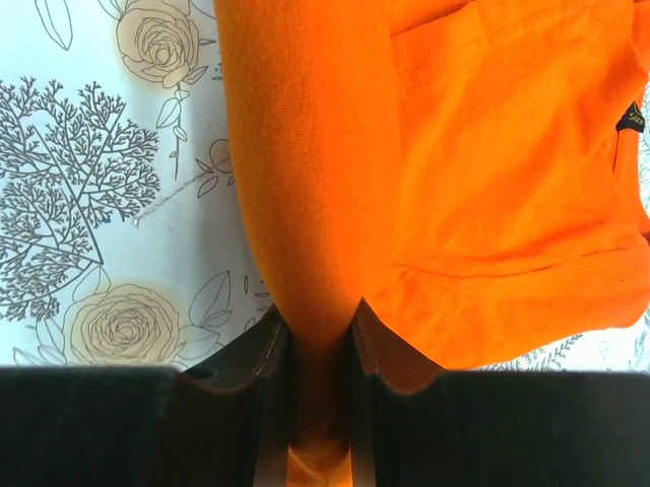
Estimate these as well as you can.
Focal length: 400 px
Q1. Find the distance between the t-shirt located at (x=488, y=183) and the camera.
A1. 7.3 inches

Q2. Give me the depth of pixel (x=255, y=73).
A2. 4.0 inches

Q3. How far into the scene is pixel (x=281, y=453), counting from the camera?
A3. 3.6 inches

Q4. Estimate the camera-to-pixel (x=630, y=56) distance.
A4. 7.8 inches

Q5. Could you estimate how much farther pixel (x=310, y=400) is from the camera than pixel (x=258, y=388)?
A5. 2.0 inches

